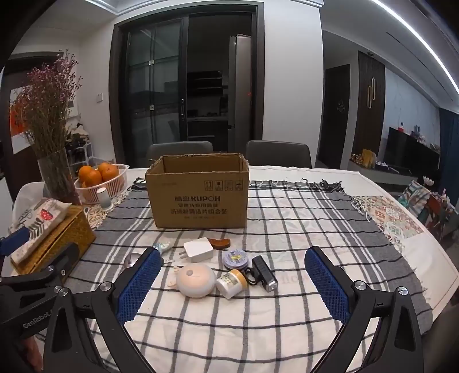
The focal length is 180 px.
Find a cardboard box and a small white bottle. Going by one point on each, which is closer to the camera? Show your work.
Cardboard box: at (193, 190), depth ≈ 37.0 cm
Small white bottle: at (233, 281), depth ≈ 25.9 cm
Comparison: 25.9 < 37.0
Answer: small white bottle
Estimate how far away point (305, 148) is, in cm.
88.5
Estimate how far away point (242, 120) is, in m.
1.688
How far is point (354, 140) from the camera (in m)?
2.221
